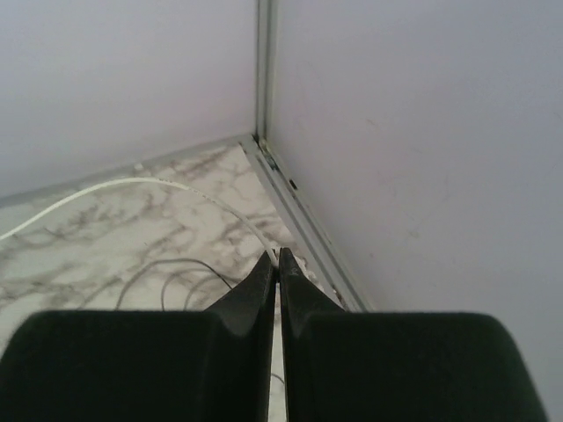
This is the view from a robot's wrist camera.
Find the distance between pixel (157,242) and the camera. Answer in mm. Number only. 627
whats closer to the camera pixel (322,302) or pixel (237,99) pixel (322,302)
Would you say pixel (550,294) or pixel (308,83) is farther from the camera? pixel (308,83)
